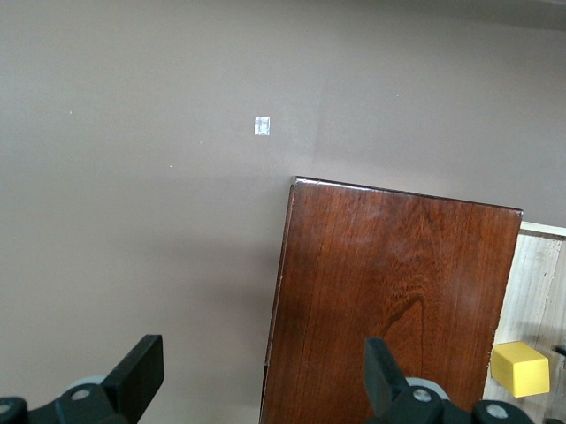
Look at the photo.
If the robot picked up the box at <390, 301>, which horizontal direction would it need to carry it to reach the block at <521, 368>?
right
Direction in the image for moving the block at <521, 368> to the box at <390, 301>? Answer up or down.
up
